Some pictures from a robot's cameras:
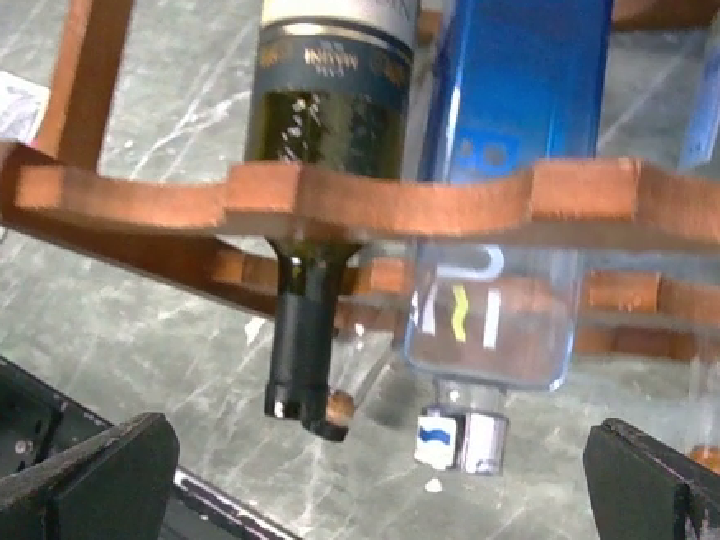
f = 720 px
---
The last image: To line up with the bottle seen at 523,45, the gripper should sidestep right.
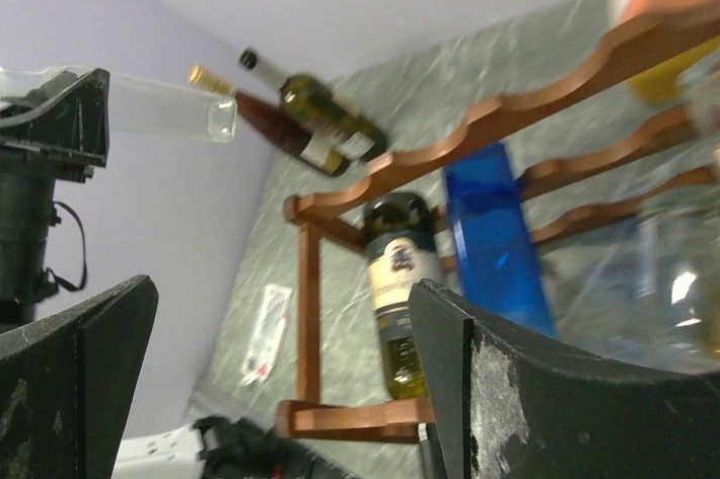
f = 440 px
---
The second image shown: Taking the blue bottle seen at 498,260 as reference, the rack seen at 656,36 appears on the right side in the photo.
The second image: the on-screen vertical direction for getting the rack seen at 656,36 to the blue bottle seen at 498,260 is down
